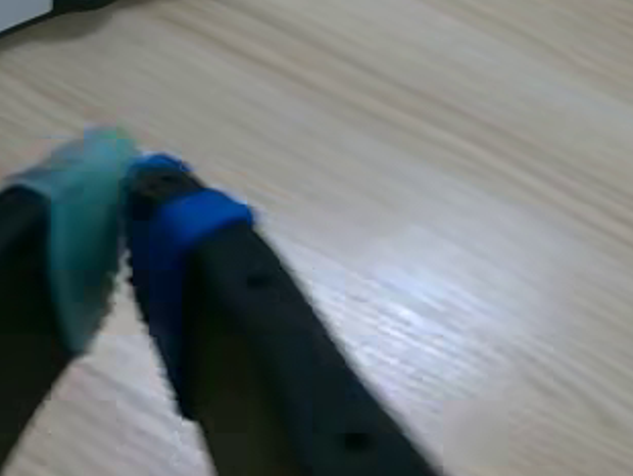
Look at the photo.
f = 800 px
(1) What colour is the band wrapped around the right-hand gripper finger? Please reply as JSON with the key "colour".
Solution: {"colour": "blue"}
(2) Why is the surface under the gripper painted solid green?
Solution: It isn't green; the surface is a pale, light-brown wood grain.
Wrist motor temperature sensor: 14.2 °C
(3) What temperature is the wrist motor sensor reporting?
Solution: The wrist motor sensor is reporting 14.2 °C.
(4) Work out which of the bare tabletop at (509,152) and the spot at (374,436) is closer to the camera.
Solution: The spot at (374,436).
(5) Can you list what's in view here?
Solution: Two gripper fingers, a wood-grain surface, and part of a grey-and-black object
